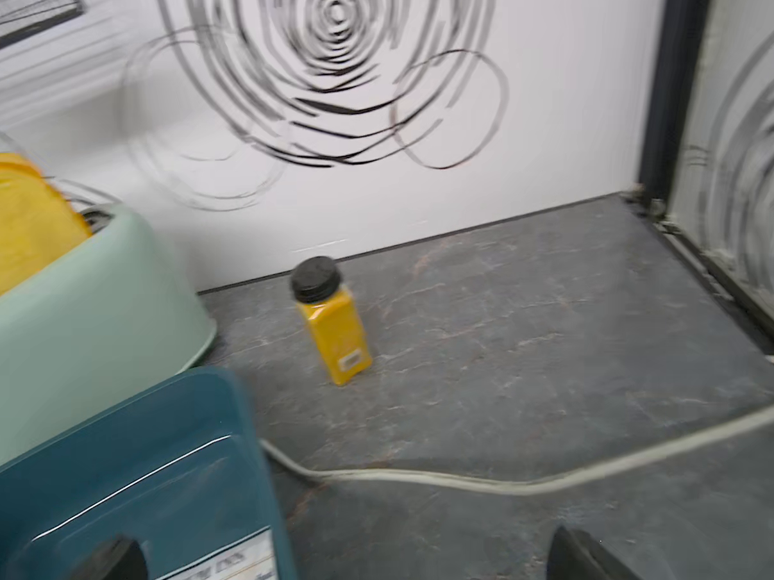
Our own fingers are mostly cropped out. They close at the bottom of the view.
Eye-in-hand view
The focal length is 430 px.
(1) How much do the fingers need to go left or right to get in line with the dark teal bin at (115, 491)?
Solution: The left/right gap between the gripper fingers and the dark teal bin at (115, 491) measures 20 centimetres left.
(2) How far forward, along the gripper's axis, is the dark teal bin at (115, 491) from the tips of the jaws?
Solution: Along the gripper's pointing direction, the dark teal bin at (115, 491) lies ahead of the fingertips by 20 centimetres.
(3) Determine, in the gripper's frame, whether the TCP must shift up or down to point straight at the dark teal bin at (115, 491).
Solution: In the gripper's frame, the vertical direction toward the dark teal bin at (115, 491) is down.
